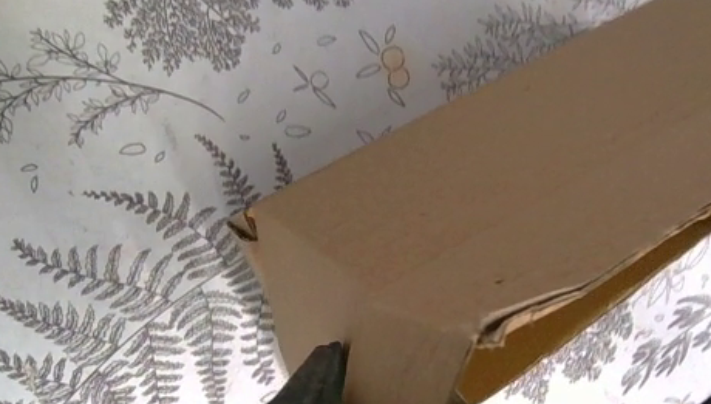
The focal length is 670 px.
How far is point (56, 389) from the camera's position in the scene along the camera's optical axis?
237 millimetres

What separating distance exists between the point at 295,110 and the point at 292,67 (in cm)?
1.6

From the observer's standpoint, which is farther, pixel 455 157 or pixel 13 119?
pixel 13 119

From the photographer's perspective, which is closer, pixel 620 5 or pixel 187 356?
pixel 187 356

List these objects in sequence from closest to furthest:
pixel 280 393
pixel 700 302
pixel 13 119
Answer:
1. pixel 280 393
2. pixel 13 119
3. pixel 700 302

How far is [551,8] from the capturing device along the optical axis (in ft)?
0.954

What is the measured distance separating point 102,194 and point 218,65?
0.201 ft

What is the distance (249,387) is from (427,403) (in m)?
0.177

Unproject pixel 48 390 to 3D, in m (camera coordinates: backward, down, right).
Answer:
(-0.236, 0.068, -0.110)

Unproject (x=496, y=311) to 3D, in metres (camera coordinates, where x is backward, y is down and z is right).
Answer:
(-0.105, 0.018, 0.023)

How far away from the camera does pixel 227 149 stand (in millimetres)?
250

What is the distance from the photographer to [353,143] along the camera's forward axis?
0.266 metres

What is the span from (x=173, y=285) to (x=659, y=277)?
0.234 metres

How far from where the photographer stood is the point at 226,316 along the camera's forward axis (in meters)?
0.255

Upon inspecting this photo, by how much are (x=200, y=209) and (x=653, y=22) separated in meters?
0.174

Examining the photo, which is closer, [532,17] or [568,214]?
[568,214]

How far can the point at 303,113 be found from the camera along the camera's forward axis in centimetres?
25.9

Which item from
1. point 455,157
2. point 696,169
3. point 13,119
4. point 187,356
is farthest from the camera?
point 187,356

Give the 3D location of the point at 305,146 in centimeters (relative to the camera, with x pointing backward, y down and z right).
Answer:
(-26.0, -2.1, -1.9)

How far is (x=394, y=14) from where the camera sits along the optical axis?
0.878 ft

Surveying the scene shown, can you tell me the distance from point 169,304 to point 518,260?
165mm

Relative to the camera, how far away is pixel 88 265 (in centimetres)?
23.8

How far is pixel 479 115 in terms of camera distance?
20.9 cm
